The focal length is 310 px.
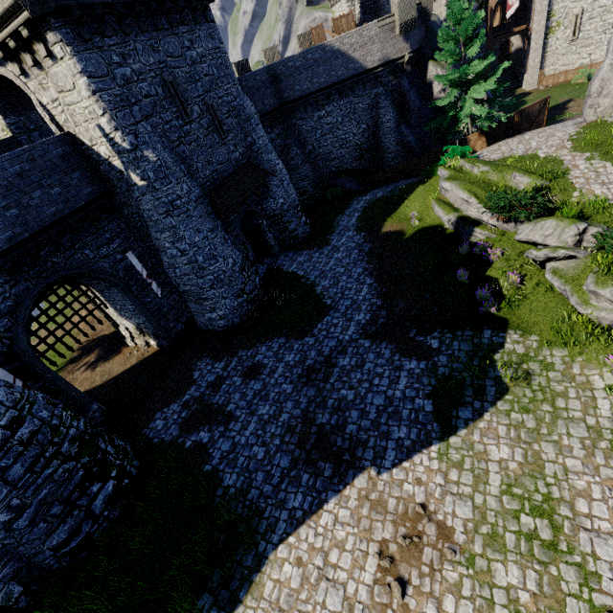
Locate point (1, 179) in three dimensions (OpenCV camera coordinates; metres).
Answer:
(-11.21, -4.66, 11.27)

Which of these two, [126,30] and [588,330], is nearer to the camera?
[588,330]

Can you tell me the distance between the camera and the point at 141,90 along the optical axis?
42.9ft

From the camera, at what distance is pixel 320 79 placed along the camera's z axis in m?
23.5

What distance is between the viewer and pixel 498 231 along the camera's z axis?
15031 mm

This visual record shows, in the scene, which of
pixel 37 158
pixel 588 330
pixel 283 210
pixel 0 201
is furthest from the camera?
pixel 283 210

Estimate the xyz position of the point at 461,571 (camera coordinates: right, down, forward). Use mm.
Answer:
(3614, 6187, 7160)

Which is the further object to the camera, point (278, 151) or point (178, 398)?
point (278, 151)

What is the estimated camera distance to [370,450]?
9.82 m

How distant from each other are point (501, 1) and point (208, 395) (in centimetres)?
5109

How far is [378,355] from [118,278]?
1327 cm

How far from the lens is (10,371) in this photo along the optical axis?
11930 mm

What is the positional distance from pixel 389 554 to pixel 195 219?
1474 centimetres

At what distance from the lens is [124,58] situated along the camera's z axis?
40.8 ft

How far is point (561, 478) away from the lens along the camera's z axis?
309 inches

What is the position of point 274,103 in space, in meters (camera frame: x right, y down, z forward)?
(-2.46, -15.55, 23.53)

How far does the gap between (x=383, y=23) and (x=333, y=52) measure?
3916 mm

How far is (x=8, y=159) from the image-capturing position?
37.5 ft

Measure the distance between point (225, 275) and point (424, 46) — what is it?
25.1 metres

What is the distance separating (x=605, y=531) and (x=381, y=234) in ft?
53.9

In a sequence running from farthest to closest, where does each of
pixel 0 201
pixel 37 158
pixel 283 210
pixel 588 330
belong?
pixel 283 210 > pixel 37 158 > pixel 0 201 > pixel 588 330

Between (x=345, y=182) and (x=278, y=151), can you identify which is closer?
(x=278, y=151)

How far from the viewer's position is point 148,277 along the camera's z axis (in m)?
16.1
